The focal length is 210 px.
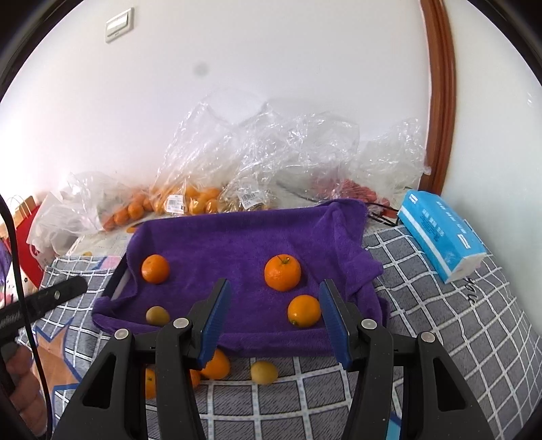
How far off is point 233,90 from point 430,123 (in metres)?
0.497

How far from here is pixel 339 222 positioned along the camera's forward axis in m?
0.288

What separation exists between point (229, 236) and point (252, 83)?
31.4 cm

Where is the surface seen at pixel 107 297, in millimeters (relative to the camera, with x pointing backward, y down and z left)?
(-186, 82, 207)

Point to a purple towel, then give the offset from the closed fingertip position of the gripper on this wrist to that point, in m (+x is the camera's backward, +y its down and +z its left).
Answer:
[236,243], offset (-0.184, -0.017, 0.059)

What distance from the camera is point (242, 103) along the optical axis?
1.227ft

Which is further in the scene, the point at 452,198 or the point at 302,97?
the point at 452,198

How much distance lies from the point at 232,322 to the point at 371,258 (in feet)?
0.553

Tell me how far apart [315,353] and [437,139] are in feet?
1.849

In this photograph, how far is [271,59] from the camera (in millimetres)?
321

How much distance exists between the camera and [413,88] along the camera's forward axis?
34.1 cm

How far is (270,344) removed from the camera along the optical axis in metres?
0.163

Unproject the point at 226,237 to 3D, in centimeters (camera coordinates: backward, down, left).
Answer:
(-32.2, 1.1, 7.6)

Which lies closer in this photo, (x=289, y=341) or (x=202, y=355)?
(x=202, y=355)

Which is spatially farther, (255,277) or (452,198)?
(452,198)

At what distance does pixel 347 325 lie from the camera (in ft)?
0.243

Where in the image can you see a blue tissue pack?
[440,233]

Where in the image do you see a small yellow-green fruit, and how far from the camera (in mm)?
(157,316), 188 mm

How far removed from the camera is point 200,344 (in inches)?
2.60

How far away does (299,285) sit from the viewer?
0.237 m
